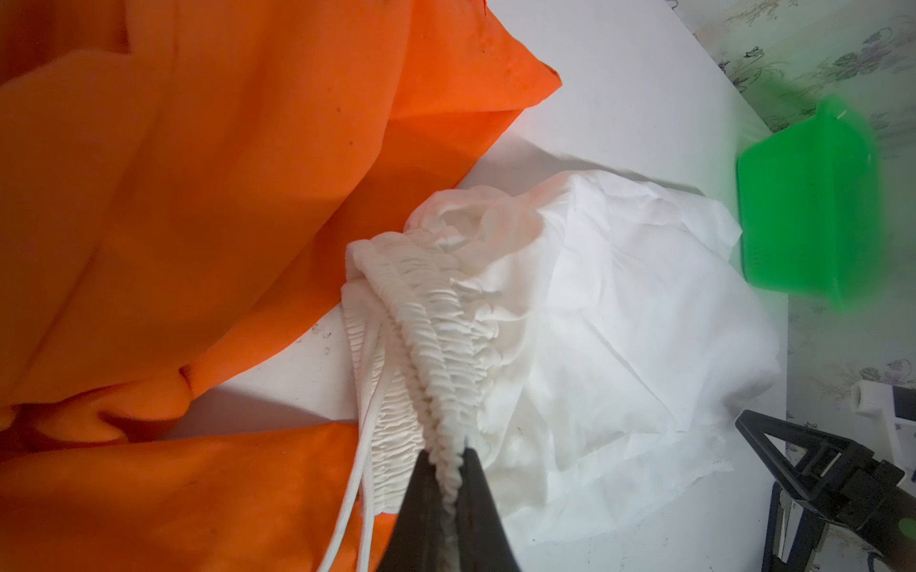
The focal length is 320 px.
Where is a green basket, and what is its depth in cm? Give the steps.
Location: (813, 207)
Opposite edges: (805, 120), (816, 296)
Span in pixels = √((816 - 805)² + (296 - 120)²) = 176 px
Real span ≈ 21.4 cm
Depth = focal length × real span / span in pixels = 320 × 21.4 / 176 = 38.9 cm
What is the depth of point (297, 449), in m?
0.149
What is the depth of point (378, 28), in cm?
13.2
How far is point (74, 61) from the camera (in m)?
0.078
